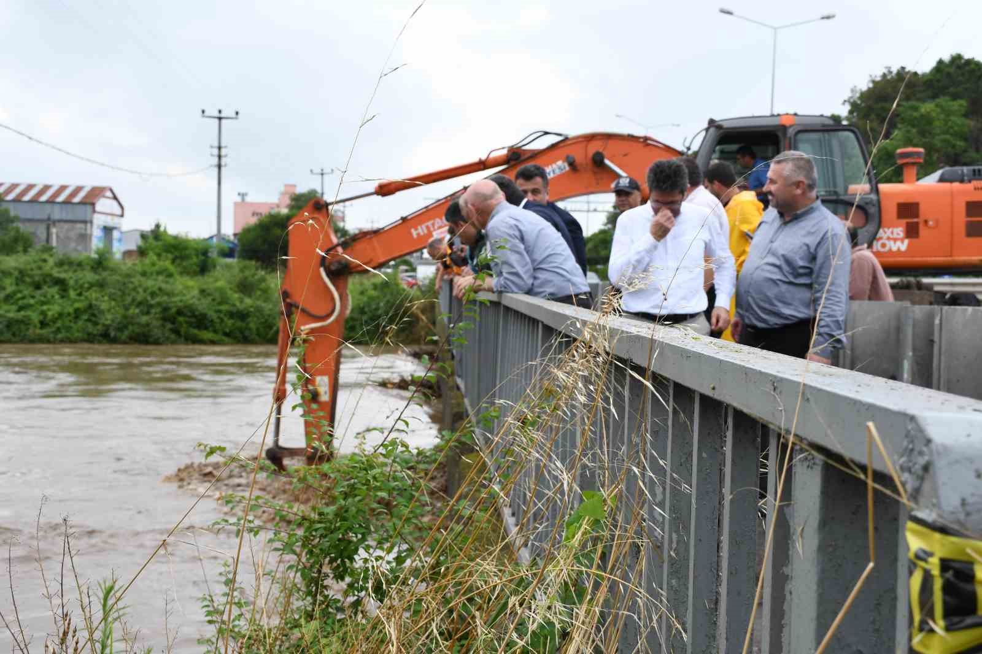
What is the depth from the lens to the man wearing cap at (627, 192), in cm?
641.0
